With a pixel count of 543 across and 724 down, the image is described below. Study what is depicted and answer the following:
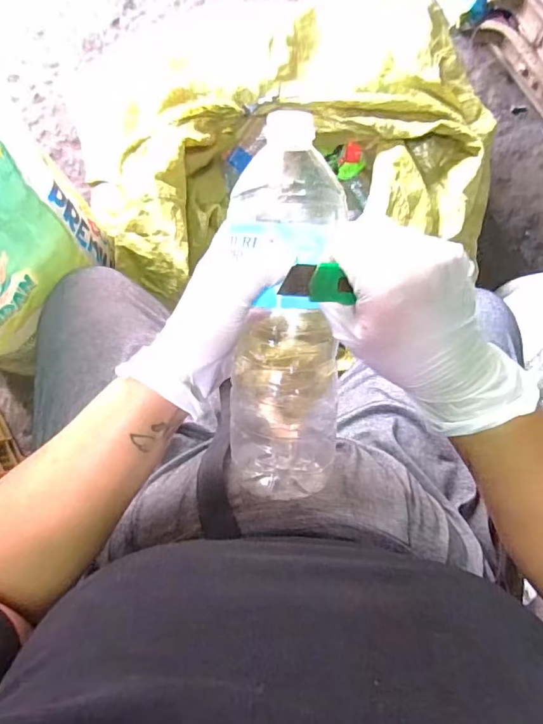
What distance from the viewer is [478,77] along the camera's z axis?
3.454 ft

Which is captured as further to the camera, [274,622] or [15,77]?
[15,77]

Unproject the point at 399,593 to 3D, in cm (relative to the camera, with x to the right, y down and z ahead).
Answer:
(5.8, 10.6, 21.4)

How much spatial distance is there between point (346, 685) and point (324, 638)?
0.061 feet

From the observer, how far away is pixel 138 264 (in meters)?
0.70

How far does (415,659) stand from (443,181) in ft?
2.64

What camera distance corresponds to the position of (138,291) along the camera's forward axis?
21.47 inches

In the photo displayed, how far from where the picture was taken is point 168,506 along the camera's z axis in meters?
0.35

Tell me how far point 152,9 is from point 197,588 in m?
1.24

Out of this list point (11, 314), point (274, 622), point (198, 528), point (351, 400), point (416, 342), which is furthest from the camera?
point (11, 314)

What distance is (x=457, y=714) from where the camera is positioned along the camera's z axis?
0.17m

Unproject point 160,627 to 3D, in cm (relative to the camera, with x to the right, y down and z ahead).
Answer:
(-4.5, 10.8, 19.0)

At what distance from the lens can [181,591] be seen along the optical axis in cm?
20.5

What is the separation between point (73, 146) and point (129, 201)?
1.392ft

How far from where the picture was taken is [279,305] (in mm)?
293

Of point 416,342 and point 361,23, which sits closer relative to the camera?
point 416,342

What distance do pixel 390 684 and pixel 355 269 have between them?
0.19 m

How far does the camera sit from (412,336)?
24.6 cm

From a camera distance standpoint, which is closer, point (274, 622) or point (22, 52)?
point (274, 622)

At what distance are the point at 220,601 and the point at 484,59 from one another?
124.4cm

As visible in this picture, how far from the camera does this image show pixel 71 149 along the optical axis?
986mm

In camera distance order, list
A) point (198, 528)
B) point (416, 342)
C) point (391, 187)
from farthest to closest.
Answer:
point (391, 187)
point (198, 528)
point (416, 342)

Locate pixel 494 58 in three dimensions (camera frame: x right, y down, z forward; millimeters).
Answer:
(492, -671, 1034)
